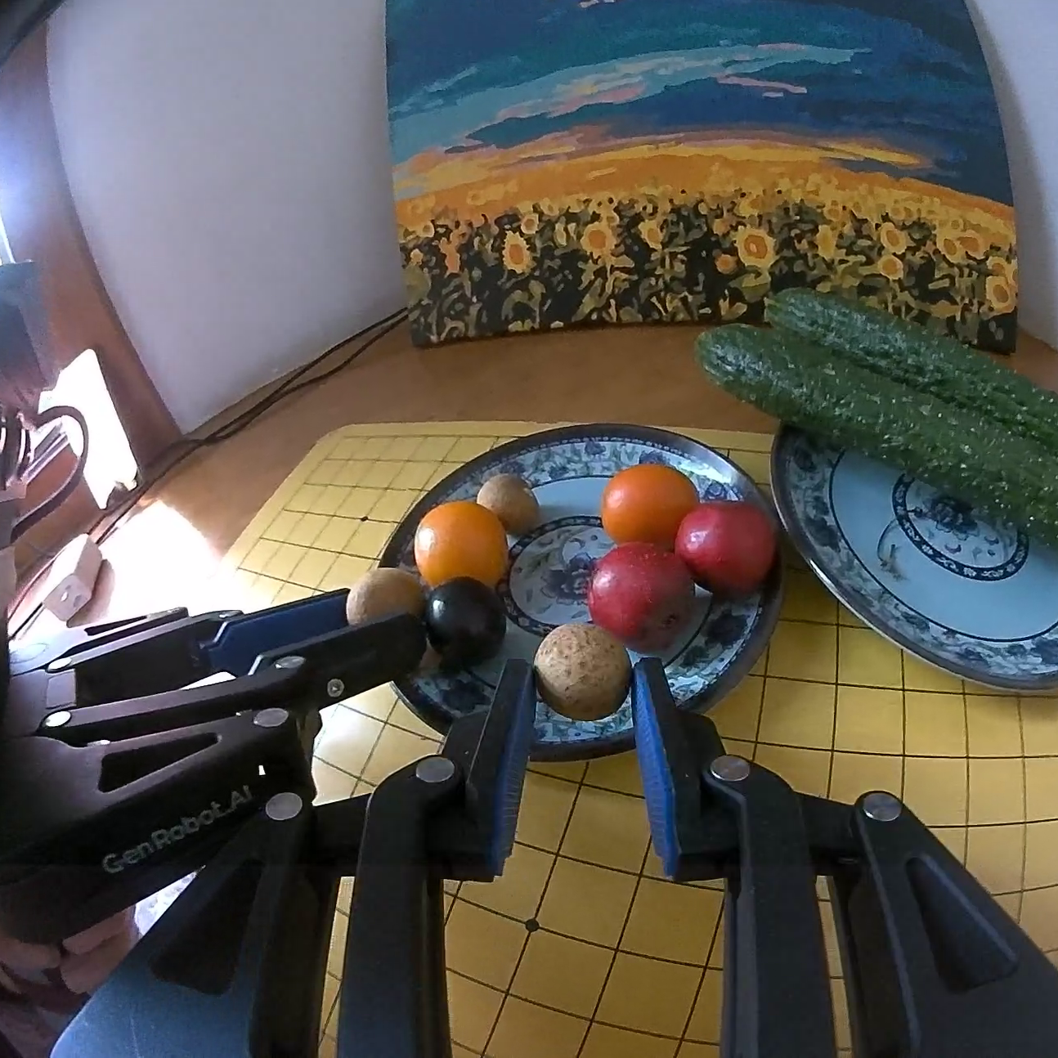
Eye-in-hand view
> Measure the width of the round tan speckled fruit from the image. (in inches)
I'd estimate 0.9 in.
> Where along the depth axis is the round tan speckled fruit, counting from the camera in inches?
The depth is 4.4 in.
